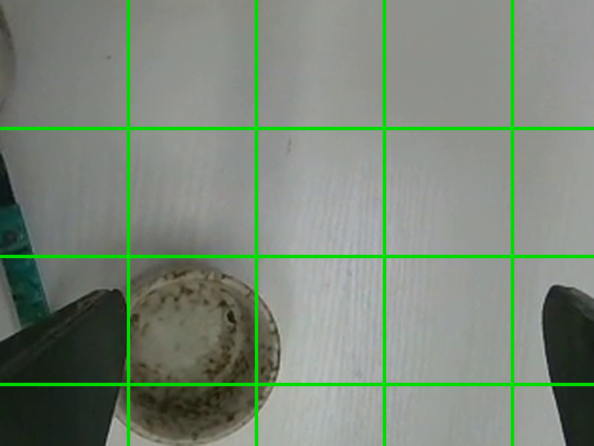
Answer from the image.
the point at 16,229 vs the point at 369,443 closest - the point at 16,229
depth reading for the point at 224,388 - 33 cm
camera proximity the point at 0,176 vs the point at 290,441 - the point at 0,176
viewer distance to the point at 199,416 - 31 cm
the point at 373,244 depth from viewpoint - 35 cm
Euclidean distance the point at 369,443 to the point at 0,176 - 21 cm
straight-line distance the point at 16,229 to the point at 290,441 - 16 cm
